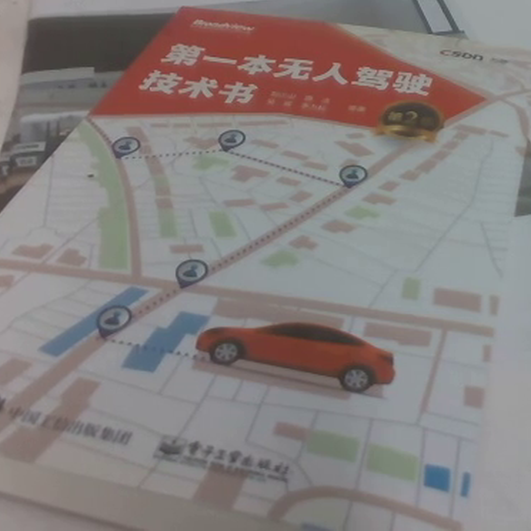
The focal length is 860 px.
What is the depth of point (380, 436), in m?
0.24
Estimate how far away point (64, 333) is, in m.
0.26
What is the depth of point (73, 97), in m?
0.39
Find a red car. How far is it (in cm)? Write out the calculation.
Pixel: (316, 349)
Edges: (206, 331), (394, 370)
Apparent size = √((394 - 206)² + (370 - 331)²) = 192 px
Actual size ≈ 5.9 cm
Distance = focal length × actual size / apparent size = 860 × 5.9 / 192 = 26.4 cm
